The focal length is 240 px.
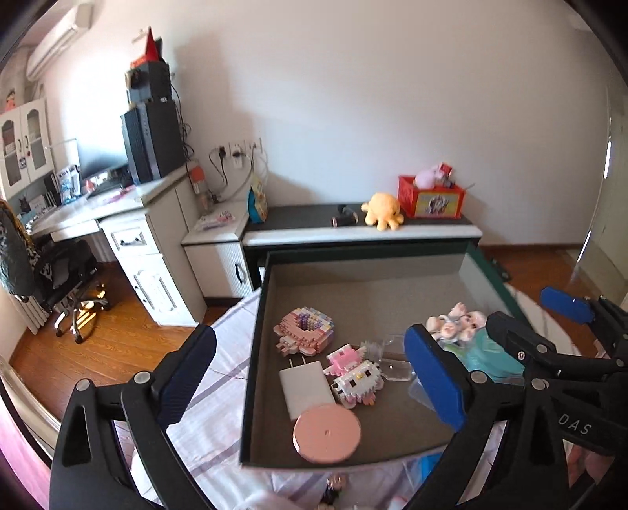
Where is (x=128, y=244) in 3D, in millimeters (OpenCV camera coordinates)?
(-768, -58, 822)

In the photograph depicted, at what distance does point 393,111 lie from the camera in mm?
1016

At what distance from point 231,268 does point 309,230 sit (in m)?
0.40

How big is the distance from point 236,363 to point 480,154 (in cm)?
160.9

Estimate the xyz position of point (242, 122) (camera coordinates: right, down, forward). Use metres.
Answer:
(-0.335, -0.684, 1.054)

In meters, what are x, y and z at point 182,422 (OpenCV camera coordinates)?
(-0.120, 0.156, 0.167)

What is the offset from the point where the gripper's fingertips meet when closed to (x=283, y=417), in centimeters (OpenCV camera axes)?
(-2.1, 10.1, 4.3)

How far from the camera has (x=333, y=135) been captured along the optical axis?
1.10m

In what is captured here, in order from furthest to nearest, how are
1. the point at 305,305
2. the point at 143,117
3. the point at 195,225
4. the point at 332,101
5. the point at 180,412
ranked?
1. the point at 195,225
2. the point at 332,101
3. the point at 143,117
4. the point at 305,305
5. the point at 180,412

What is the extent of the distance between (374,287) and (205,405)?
0.25 meters

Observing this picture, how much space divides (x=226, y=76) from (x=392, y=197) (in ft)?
3.35

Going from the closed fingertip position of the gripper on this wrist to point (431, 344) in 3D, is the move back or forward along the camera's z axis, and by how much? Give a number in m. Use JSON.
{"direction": "back", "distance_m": 0.043}

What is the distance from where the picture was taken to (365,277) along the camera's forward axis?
31.3 centimetres

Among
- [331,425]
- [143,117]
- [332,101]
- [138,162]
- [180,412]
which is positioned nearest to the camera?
[180,412]

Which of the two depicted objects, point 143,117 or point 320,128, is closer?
point 143,117

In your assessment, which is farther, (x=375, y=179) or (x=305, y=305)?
(x=375, y=179)

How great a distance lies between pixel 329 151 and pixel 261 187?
39.3 cm

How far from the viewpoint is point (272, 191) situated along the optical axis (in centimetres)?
127.7

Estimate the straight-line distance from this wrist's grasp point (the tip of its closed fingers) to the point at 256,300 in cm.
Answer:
18.9

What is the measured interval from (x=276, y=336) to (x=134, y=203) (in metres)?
0.85

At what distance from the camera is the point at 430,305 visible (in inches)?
10.81

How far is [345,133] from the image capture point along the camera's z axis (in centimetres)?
109.7

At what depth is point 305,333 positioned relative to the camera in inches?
8.91

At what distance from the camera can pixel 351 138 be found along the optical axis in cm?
110.9

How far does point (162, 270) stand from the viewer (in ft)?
2.99

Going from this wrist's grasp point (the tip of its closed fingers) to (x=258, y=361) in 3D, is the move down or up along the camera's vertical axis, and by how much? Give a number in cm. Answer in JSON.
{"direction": "down", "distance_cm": 5.1}

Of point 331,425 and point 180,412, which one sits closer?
point 180,412
